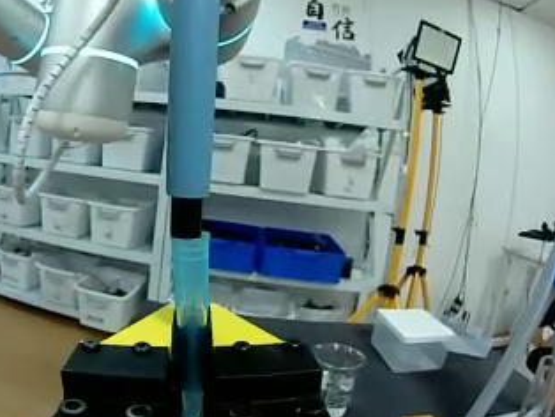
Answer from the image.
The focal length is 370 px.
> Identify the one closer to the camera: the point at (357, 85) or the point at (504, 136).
the point at (357, 85)
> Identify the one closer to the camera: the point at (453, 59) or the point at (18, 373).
the point at (18, 373)
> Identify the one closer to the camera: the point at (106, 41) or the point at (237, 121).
the point at (106, 41)
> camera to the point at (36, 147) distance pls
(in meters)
1.81 m
